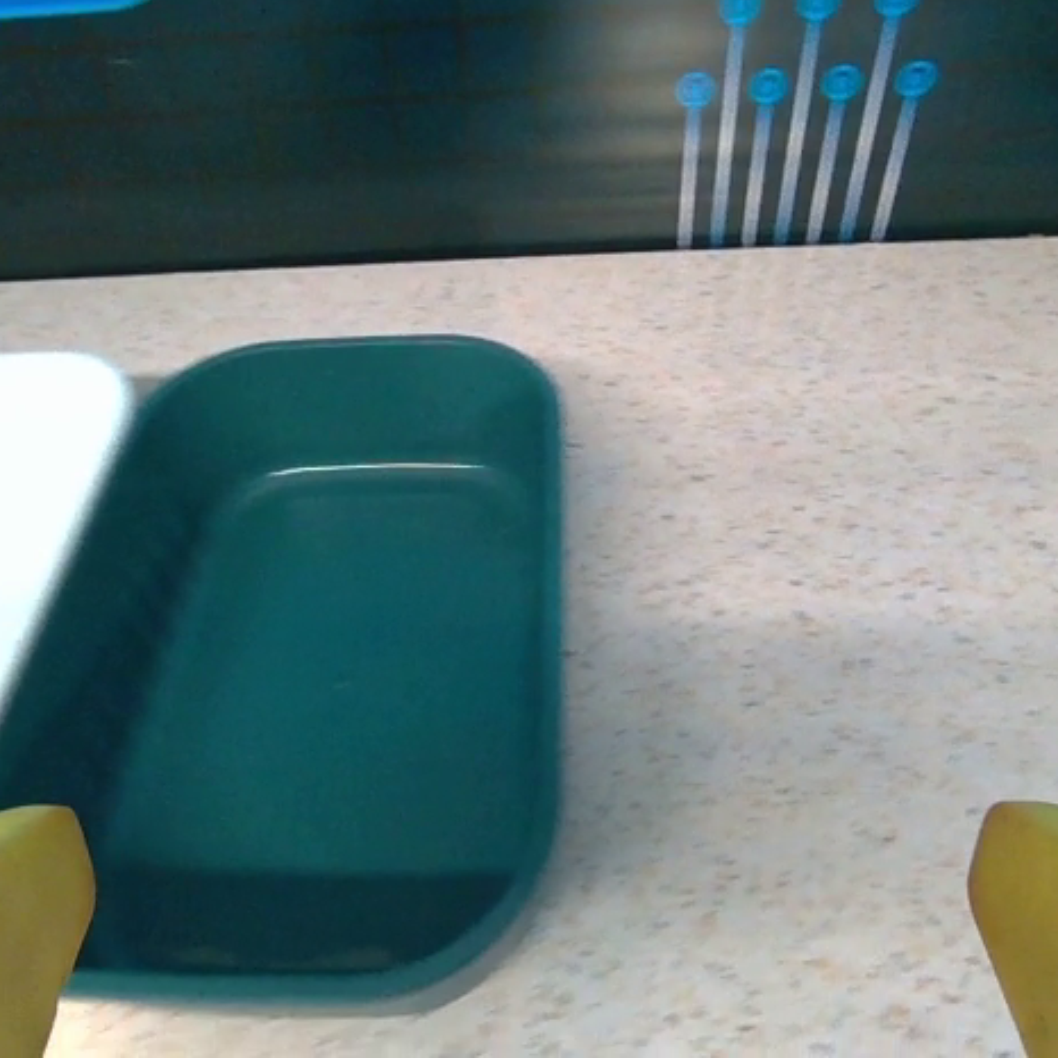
**For a 27 centimetres opening, is the green tray narrow enough?**
Yes.

**Work out how far the green tray is from the camera's viewpoint. Reply in plain English.**
From the lens, the green tray is about 32.1 centimetres away.

